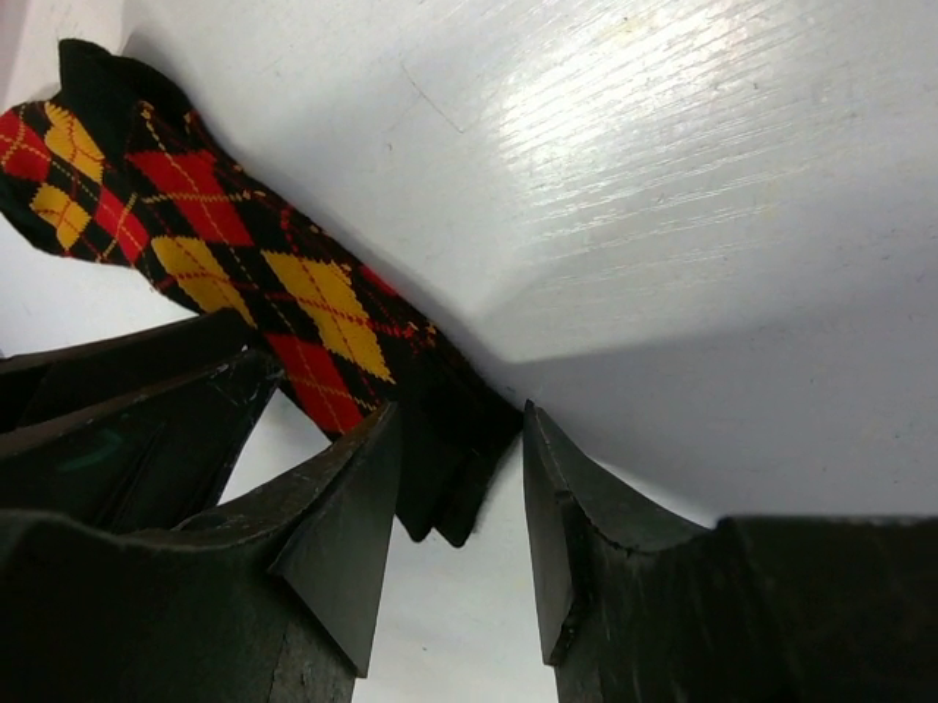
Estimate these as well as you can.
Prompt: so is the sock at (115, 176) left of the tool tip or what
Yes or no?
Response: Yes.

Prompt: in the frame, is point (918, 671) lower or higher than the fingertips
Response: Lower.

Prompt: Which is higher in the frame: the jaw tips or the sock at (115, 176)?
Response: The sock at (115, 176).

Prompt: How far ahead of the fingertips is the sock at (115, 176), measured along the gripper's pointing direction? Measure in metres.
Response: Around 0.106 m.

